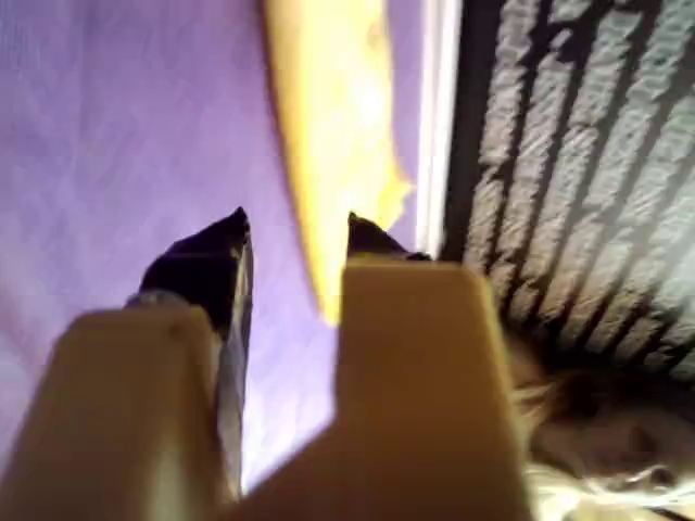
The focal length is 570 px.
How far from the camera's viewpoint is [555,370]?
3.111 feet

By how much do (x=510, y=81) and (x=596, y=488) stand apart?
647mm

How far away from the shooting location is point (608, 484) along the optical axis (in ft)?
2.842

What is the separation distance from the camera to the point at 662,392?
0.897 m

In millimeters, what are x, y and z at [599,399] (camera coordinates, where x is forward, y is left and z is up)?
(940, -458, -216)

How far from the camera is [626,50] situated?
52.3 centimetres

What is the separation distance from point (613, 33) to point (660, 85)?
7.2 centimetres

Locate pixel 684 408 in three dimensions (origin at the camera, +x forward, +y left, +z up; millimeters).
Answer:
(870, -555, -214)

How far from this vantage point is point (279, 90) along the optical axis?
26.7 cm

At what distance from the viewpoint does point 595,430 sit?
3.000 feet

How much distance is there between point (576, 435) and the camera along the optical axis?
929 millimetres

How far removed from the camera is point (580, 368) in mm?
956

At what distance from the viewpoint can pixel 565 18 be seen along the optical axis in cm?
52.3

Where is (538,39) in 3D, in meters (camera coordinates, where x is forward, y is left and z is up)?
(0.550, -0.209, 0.222)
